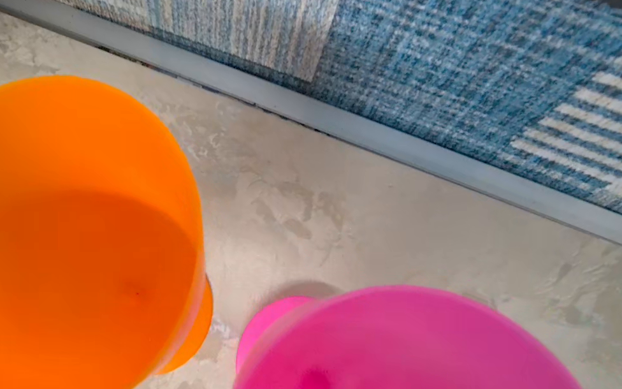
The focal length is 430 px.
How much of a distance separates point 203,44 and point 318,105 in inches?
3.88

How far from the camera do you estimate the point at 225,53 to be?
33.0 centimetres

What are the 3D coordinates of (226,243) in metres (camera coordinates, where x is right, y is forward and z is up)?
(-0.056, 0.273, -0.030)

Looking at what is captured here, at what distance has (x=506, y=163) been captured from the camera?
35.3 cm

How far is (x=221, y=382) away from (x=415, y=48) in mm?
221

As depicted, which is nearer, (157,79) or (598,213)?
(157,79)

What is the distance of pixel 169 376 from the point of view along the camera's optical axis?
239mm

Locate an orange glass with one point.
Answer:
(33, 254)

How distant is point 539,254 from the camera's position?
0.31 meters

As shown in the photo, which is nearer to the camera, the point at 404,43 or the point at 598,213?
the point at 404,43

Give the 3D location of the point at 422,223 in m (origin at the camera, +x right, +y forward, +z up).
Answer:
(0.069, 0.306, -0.019)

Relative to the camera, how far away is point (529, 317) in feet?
0.98

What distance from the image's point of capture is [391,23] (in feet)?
0.90

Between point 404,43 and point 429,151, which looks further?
point 429,151

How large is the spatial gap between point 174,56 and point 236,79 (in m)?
0.05

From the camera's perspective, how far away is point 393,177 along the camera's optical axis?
12.30 inches

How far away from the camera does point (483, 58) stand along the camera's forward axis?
0.28m

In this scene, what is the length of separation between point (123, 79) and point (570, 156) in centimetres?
30.8
